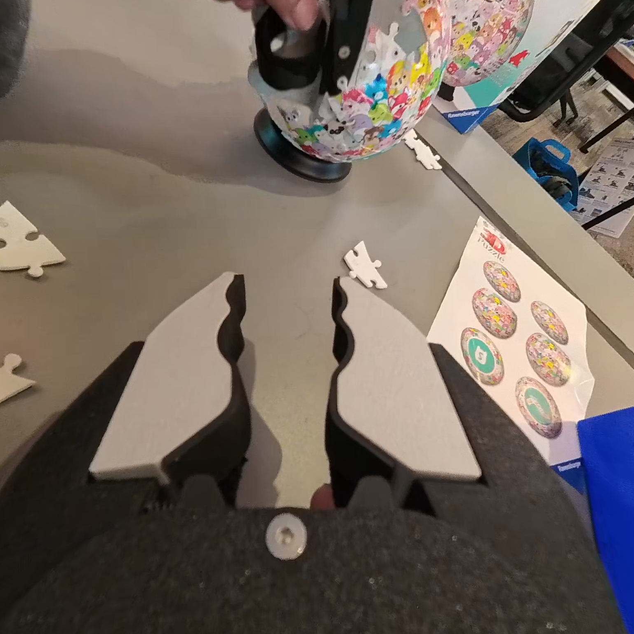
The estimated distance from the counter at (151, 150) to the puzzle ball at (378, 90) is 15 centimeters.
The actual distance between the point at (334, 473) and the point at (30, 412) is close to 14 centimeters.
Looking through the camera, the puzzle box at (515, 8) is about 35 centimeters away.
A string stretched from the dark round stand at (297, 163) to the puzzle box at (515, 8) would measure 31 centimeters.
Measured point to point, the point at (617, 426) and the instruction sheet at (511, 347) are 8 centimeters apart.
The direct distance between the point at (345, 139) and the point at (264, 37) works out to 7 centimeters.
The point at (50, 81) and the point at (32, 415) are 21 centimeters apart.
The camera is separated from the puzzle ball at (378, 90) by 19 centimeters.
